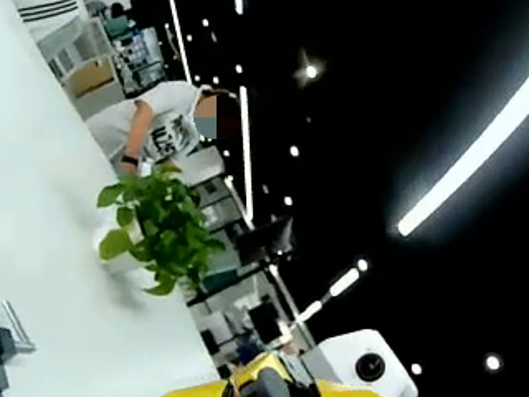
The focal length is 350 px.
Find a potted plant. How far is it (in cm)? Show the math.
Position in the image: (159, 230)
Edges: (120, 178), (178, 281)
Size in pixels = √((178 - 120)² + (281 - 178)²) = 118 px
True size ≈ 27.5 cm
Depth = focal length · true size / size in pixels = 350 · 27.5 / 118 = 81.6 cm
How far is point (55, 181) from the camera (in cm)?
67.6
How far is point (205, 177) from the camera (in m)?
5.51
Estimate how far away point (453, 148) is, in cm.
238.4
